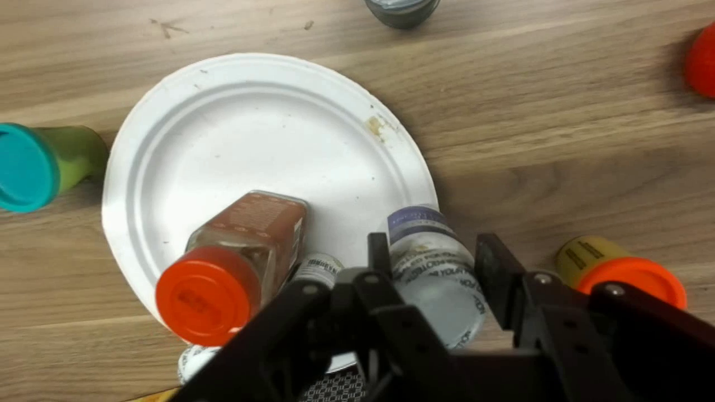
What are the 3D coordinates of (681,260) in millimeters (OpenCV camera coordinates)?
(199, 36, 254)

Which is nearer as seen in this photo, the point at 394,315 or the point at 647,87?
the point at 394,315

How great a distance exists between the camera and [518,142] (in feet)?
0.80

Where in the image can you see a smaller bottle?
(319,268)

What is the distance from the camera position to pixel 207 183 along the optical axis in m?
0.28

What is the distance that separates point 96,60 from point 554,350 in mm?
299

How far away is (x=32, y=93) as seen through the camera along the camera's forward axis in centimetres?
27.3

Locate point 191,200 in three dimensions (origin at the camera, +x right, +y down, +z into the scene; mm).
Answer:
(-115, -2, 279)

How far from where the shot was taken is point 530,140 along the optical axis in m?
0.24

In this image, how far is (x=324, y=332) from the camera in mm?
115

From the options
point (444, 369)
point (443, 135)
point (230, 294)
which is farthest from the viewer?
point (443, 135)

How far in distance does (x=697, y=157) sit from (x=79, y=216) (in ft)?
1.32

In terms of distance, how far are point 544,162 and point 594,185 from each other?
33 mm

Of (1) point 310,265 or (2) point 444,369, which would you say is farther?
(1) point 310,265

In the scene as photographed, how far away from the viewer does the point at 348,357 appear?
28.2 cm

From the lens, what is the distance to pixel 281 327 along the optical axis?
0.10 meters

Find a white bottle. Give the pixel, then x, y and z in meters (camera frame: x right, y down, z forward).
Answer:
(417, 226), at (0.026, 0.010, 0.184)

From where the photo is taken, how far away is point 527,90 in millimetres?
236

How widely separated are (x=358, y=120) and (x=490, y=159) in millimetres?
85
